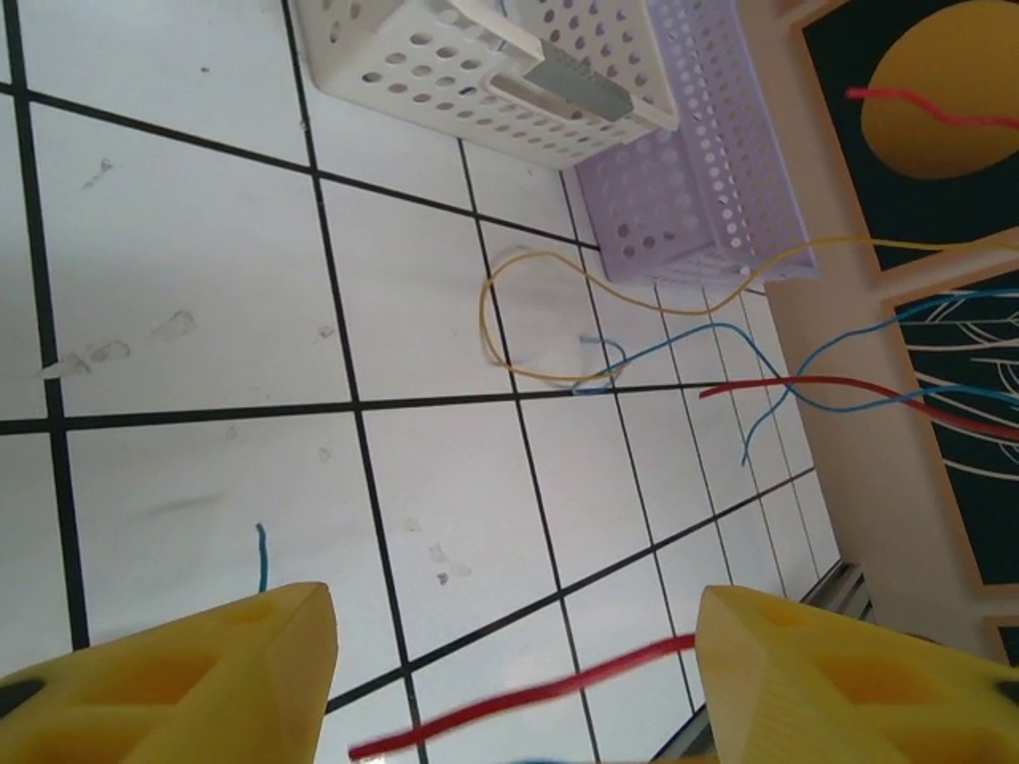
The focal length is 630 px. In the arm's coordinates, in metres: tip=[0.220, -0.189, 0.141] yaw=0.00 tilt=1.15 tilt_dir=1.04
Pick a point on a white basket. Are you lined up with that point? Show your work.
White basket: at (550, 83)
Where the gripper would land if it went straight down: (153, 643)
Offset right in the picture ≈ 0.081 m
Offset up in the picture ≈ 0.231 m
Picture right, in the arm's axes = (cos(yaw), sin(yaw)) = (cos(0.00), sin(0.00)) = (1.000, 0.000)
Picture up, in the arm's axes = (-sin(yaw), cos(yaw)) = (0.000, 1.000)
Move = offset right × picture right + offset up × picture up = 0.081 × (1.000, 0.000) + 0.231 × (0.000, 1.000) = (0.081, 0.231) m
Target = tip + move = (0.220, -0.189) + (0.081, 0.231) = (0.301, 0.042) m
Length of the move = √(0.081² + 0.231²) = 0.245 m
Lined up (within 0.02 m)? 0.245 ≥ 0.02, so no
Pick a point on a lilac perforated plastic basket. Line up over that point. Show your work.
Lilac perforated plastic basket: at (691, 206)
Where the gripper would land if it went straight down: (153, 643)
Offset right in the picture ≈ 0.221 m
Offset up in the picture ≈ 0.253 m
Picture right, in the arm's axes = (cos(yaw), sin(yaw)) = (cos(0.00), sin(0.00)) = (1.000, 0.000)
Picture up, in the arm's axes = (-sin(yaw), cos(yaw)) = (0.000, 1.000)
Move = offset right × picture right + offset up × picture up = 0.221 × (1.000, 0.000) + 0.253 × (0.000, 1.000) = (0.221, 0.253) m
Target = tip + move = (0.220, -0.189) + (0.221, 0.253) = (0.441, 0.064) m
Length of the move = √(0.221² + 0.253²) = 0.336 m
Lined up already (within 0.02 m)? 0.336 ≥ 0.02, so no
